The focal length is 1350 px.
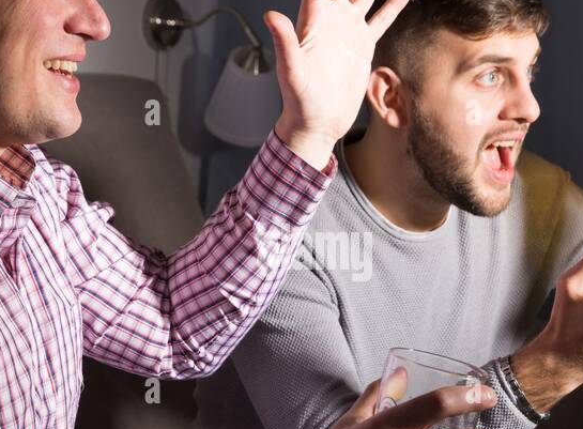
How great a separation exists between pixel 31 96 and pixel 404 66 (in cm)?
80

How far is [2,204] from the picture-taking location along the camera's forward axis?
4.14 ft

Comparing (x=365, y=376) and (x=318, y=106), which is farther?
(x=365, y=376)

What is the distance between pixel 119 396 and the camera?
6.64 feet

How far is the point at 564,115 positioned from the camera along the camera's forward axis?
9.17ft

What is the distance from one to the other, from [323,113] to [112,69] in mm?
1379

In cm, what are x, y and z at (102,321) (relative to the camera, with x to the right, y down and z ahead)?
(-22, 12, 154)

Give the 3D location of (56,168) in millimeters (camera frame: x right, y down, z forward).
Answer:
(-280, -54, 1615)

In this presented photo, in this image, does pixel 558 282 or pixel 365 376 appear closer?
pixel 558 282

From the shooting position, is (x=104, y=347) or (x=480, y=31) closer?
(x=104, y=347)

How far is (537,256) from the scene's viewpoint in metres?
2.04

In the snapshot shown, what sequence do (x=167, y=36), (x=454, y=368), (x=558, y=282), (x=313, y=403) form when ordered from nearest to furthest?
(x=454, y=368), (x=558, y=282), (x=313, y=403), (x=167, y=36)

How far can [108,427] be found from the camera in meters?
1.99

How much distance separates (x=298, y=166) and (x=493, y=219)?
583 mm

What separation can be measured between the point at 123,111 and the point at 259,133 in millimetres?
561

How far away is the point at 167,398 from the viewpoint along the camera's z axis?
2110 millimetres

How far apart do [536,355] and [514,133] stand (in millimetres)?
652

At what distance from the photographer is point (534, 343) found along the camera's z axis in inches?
54.8

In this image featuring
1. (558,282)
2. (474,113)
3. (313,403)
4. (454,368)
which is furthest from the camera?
(474,113)

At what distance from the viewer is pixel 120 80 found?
2.41m

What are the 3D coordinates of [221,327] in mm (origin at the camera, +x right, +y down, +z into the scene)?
(-82, 134, 1583)

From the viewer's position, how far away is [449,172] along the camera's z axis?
1.89 m

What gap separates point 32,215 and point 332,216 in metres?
0.56
